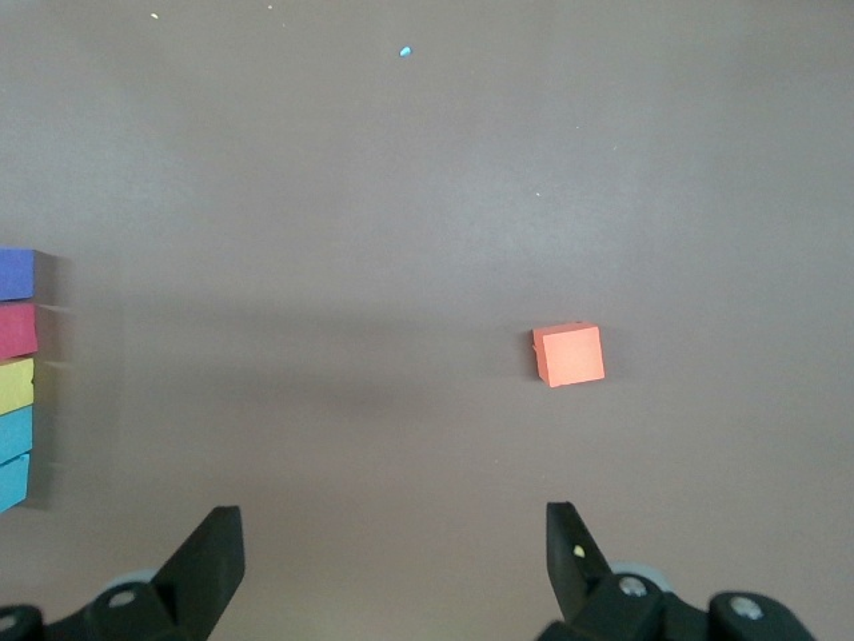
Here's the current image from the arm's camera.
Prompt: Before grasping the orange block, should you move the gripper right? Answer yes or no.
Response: Yes

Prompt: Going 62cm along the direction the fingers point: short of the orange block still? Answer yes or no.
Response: No

